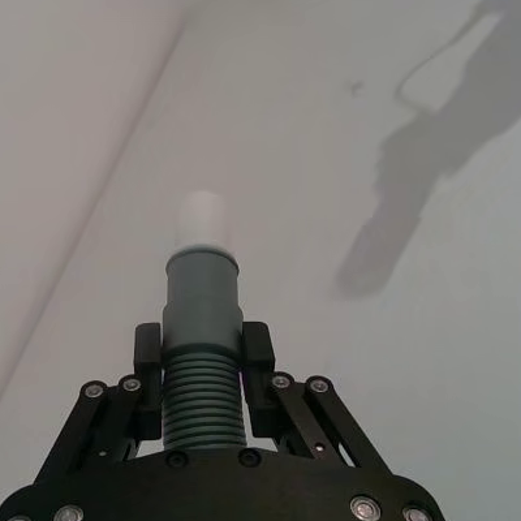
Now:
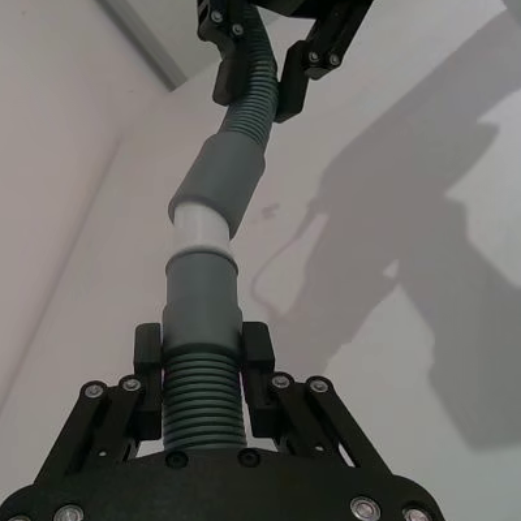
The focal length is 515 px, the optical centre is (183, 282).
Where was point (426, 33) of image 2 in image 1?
out of view
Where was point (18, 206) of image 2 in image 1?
[79, 86]
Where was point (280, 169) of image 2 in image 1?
[365, 50]
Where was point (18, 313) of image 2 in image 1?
[76, 195]
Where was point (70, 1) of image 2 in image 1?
out of view
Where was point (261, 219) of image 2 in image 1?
[339, 103]
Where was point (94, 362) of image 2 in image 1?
[153, 242]
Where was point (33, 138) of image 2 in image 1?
[95, 14]
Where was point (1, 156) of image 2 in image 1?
[63, 31]
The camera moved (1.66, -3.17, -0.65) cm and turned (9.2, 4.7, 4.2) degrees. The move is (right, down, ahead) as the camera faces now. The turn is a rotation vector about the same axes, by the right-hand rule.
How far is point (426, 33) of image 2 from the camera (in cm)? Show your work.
Match in image 1: out of view, so can't triangulate
Estimated depth ≈ 50.1 cm
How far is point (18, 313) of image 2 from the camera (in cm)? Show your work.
Match in image 1: (76, 195)
Lens distortion: small
Without the rotation = (76, 195) rotated by (-9.2, -4.7, -4.2) degrees = (30, 287)
Parallax in y = 287 − 313 = -26 px
Pixels from centre = 287 − 282 = 5 px
Depth = (focal length × move down − pixels from centre × move ahead) / parallax = (515 × (-3.17) − 5 × (-0.65)) / (-26) = (-1632.55 − (-3.25)) / (-26) = -1629.3 / (-26) = 62.7 cm
